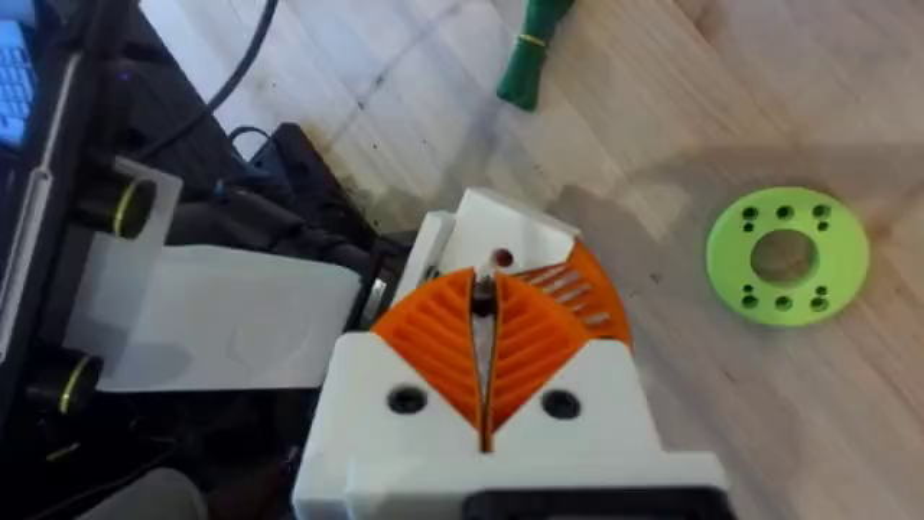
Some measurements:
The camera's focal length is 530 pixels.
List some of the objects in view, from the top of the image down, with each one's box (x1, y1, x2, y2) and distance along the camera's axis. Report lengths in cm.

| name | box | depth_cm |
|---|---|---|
| dark green bundle | [497, 0, 575, 111] | 37.5 |
| green plastic ring | [706, 186, 869, 326] | 32.0 |

